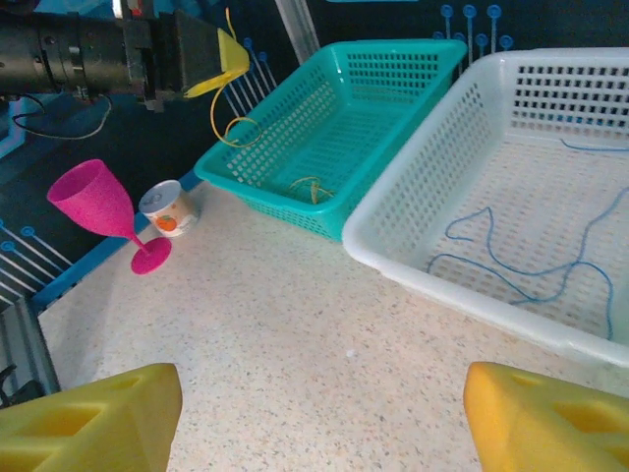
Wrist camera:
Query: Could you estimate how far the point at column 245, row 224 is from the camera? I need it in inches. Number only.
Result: 23.4
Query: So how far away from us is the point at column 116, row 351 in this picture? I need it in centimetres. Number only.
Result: 51.2
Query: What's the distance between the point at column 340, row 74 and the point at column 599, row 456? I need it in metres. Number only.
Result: 0.702
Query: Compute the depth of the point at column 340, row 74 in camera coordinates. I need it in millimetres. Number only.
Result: 678
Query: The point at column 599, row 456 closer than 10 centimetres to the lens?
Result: Yes.
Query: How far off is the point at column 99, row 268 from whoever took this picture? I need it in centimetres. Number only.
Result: 64.8
